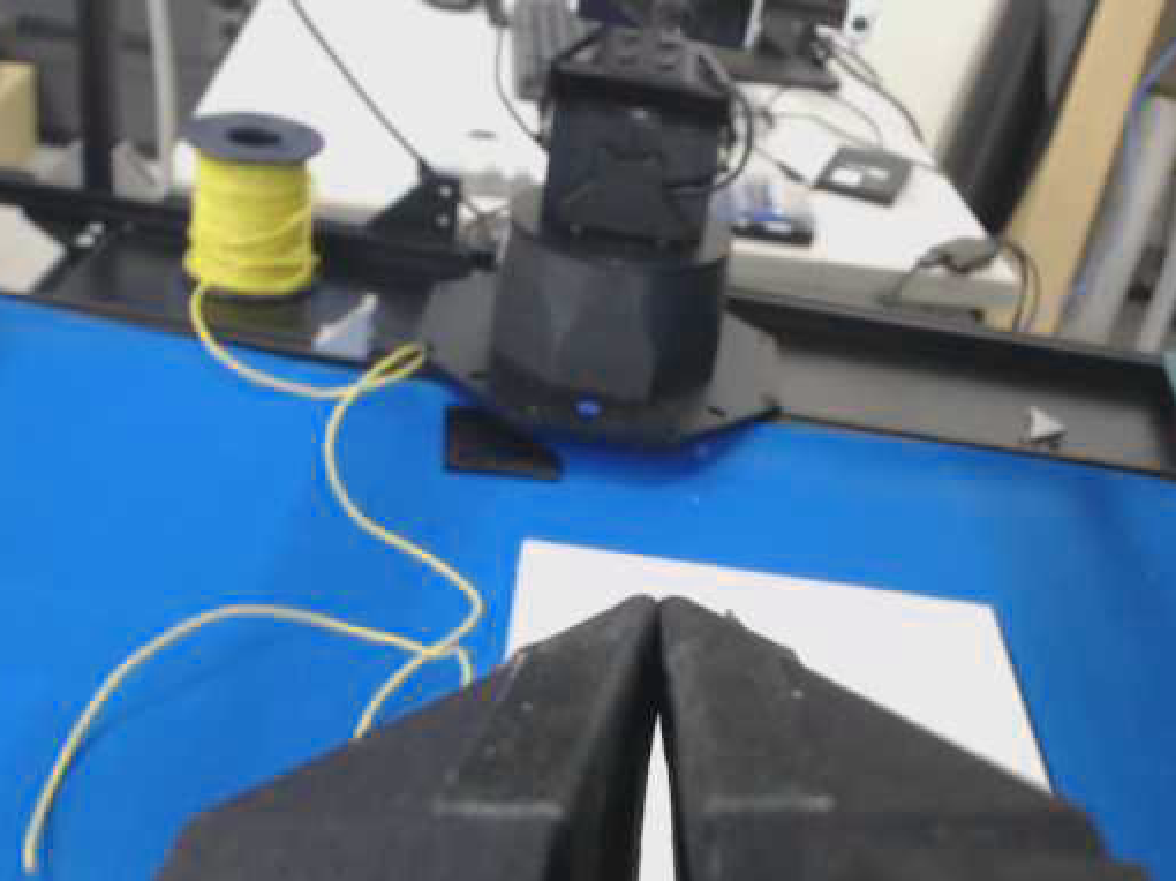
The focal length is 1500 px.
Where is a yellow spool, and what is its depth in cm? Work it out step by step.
Location: (250, 192)
Edge pixels: (246, 297), (253, 113)
Size in pixels = √((253 - 246)² + (297 - 113)²) = 184 px
True size ≈ 10.8 cm
Distance from the camera = focal length · true size / size in pixels = 1500 · 10.8 / 184 = 88.0 cm
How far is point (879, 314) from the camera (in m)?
0.98
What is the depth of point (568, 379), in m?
0.75
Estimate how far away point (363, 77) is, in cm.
133.5
